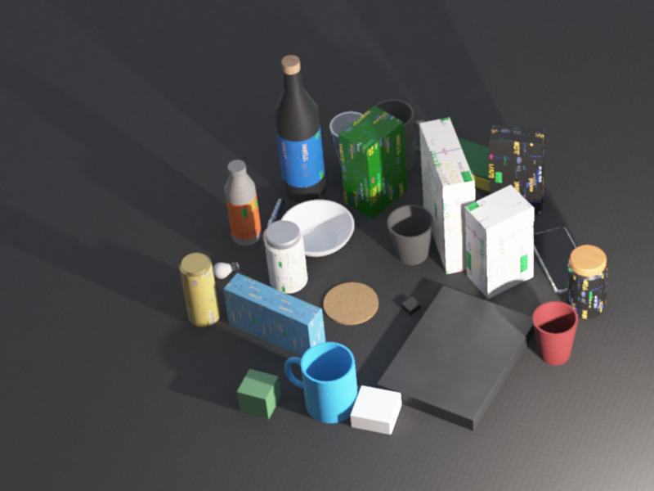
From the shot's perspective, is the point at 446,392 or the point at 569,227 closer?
the point at 446,392

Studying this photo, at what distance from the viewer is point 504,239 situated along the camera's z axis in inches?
125.96

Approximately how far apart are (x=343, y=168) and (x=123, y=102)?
527mm

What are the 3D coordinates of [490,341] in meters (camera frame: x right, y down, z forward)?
(0.266, 0.157, 3.177)

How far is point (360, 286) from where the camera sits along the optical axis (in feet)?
10.874

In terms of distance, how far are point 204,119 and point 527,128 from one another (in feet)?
2.162

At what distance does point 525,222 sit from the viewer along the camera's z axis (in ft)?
10.502

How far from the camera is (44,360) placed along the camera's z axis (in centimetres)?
325.6

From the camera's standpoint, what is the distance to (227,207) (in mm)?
3363

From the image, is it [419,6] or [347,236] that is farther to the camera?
[419,6]

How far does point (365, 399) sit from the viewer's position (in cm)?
310.7

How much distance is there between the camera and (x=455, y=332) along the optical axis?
3196mm

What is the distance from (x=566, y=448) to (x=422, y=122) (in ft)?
2.294

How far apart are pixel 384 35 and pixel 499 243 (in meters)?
0.721

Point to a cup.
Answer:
(555, 331)

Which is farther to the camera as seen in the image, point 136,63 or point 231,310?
point 136,63

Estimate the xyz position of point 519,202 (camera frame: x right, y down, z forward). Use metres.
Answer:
(0.316, -0.070, 3.196)

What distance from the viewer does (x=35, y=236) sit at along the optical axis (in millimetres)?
3461
